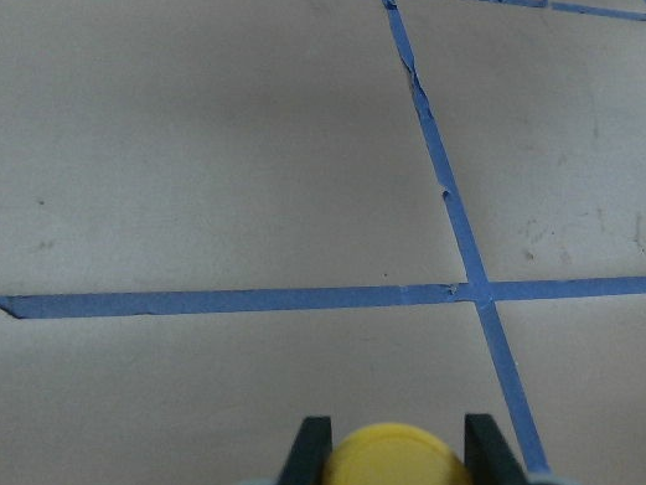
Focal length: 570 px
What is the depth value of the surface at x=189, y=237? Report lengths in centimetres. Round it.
I'd estimate 26 centimetres.
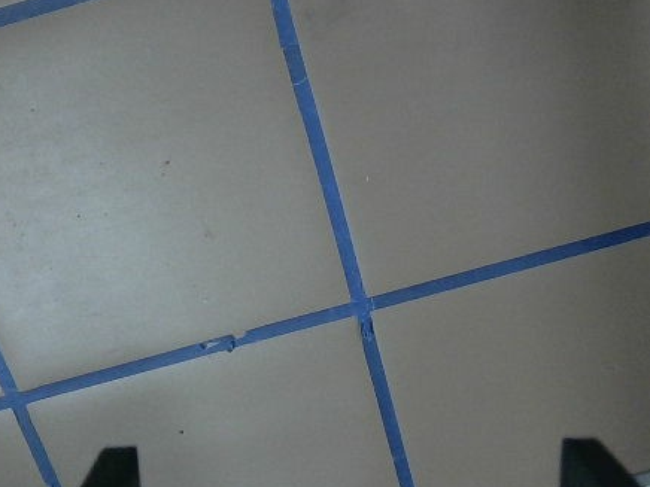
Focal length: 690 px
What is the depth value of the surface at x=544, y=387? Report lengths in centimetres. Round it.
I'd estimate 50 centimetres.
